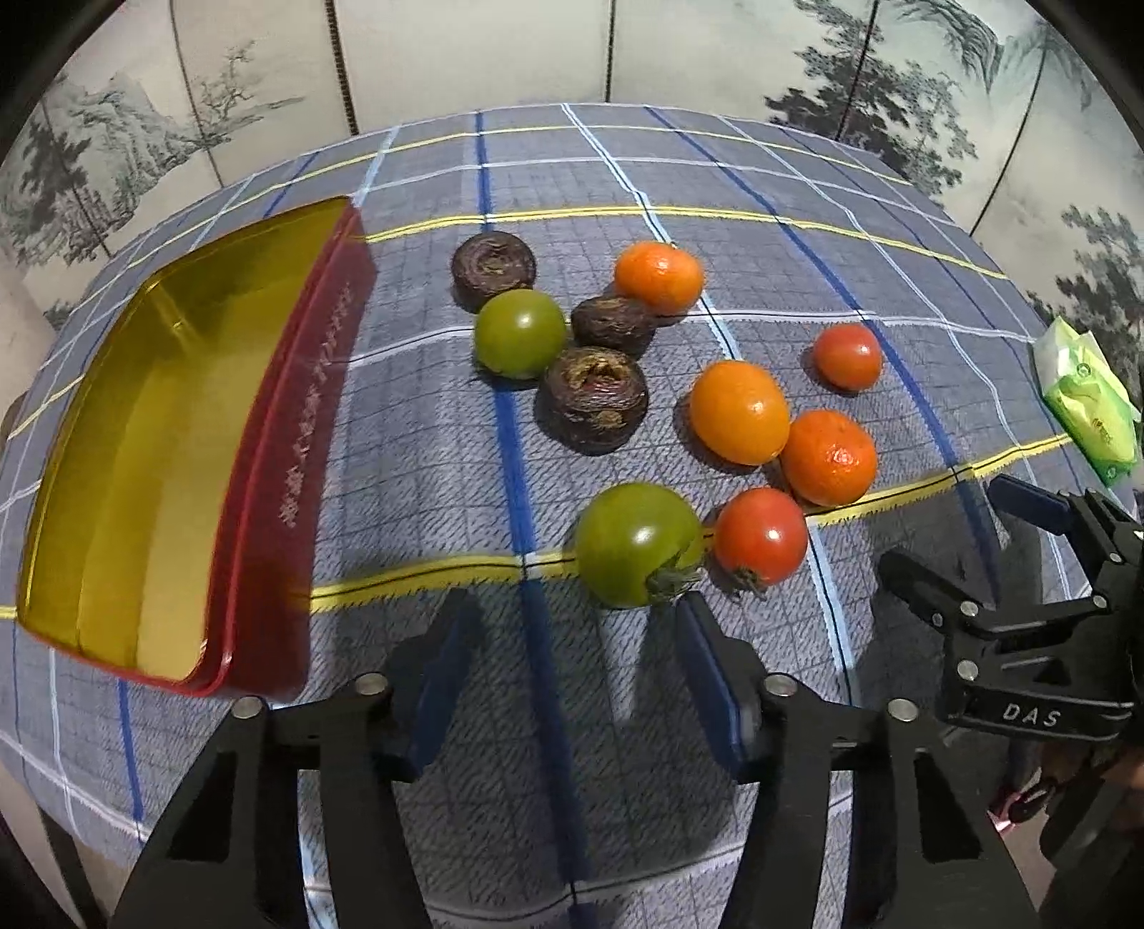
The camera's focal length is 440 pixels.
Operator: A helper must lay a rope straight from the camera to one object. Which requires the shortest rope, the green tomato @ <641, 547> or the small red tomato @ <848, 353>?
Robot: the green tomato
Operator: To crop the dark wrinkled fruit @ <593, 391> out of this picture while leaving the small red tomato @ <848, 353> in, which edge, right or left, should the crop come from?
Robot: left
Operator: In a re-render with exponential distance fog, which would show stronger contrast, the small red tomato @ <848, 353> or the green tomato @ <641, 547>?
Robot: the green tomato
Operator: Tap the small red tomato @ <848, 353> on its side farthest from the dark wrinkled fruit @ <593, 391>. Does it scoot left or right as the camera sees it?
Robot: left
